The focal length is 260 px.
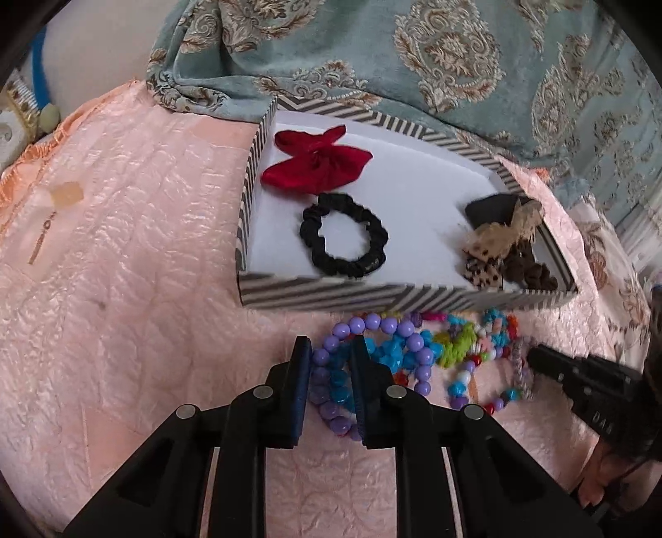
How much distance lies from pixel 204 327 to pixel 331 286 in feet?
0.229

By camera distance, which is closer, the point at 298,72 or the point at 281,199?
the point at 281,199

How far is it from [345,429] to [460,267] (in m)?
0.154

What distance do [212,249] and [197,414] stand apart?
10.7cm

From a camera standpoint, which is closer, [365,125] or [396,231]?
[396,231]

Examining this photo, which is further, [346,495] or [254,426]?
[346,495]

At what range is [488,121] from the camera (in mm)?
332

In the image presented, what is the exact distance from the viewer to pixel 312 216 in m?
0.163

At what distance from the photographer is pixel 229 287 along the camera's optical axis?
0.446 feet

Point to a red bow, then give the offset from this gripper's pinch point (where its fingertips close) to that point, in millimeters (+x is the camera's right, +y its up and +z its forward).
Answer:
(317, 164), offset (-10, 121, 49)

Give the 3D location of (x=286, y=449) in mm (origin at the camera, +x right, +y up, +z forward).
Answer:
(-21, -80, 97)

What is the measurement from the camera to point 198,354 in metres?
0.111

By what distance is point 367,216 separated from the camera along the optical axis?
7.05 inches

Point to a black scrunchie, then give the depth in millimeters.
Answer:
[344, 236], 174 millimeters

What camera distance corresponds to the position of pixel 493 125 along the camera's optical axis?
335 mm

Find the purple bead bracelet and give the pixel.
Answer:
(372, 331)

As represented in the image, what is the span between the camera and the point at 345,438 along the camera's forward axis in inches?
4.20

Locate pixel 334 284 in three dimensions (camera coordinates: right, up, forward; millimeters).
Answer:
(2, -3, 111)

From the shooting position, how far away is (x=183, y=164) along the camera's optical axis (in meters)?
0.174

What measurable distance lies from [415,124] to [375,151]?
2.71 inches
